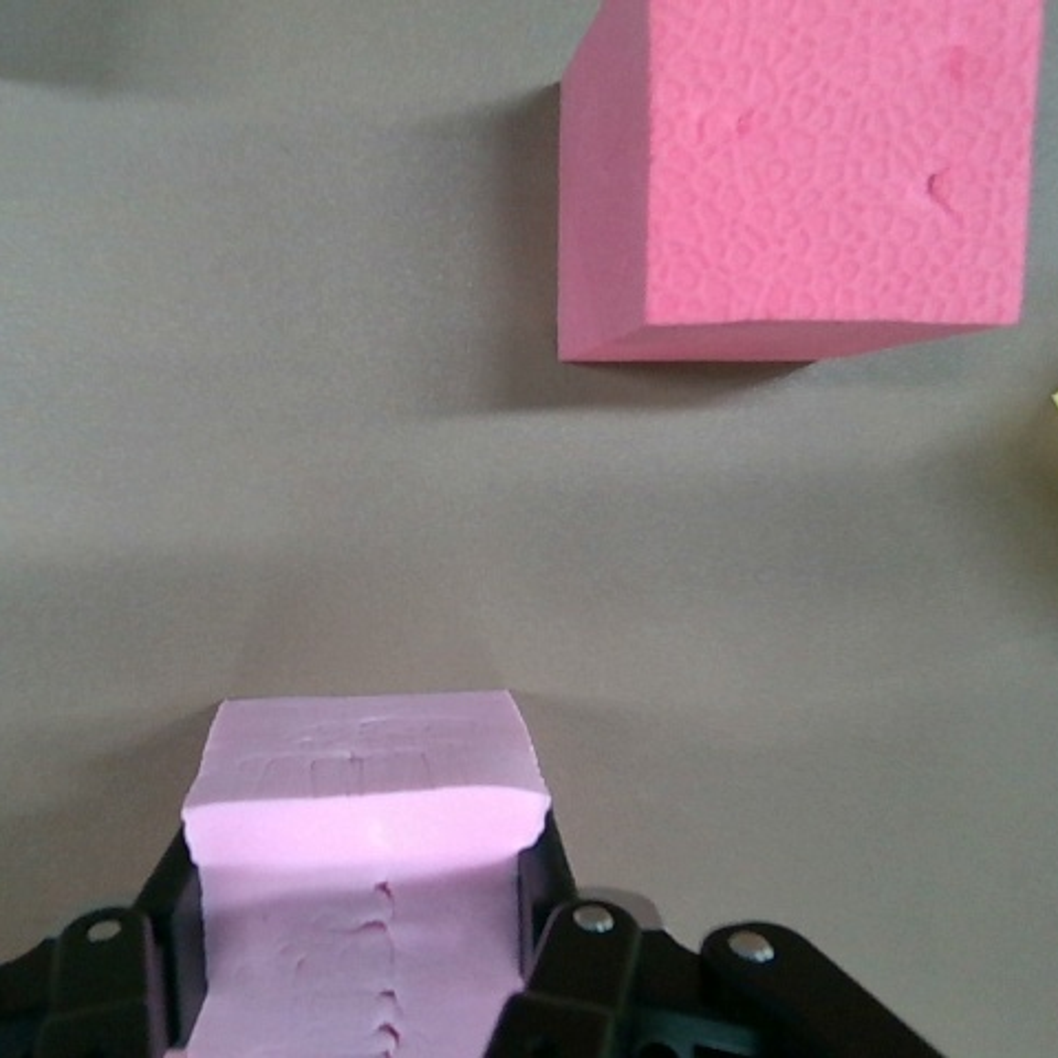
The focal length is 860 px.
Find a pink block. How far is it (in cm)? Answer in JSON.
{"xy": [796, 175], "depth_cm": 12.4}
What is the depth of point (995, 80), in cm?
12.5
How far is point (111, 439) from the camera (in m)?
0.179
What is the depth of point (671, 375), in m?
0.186
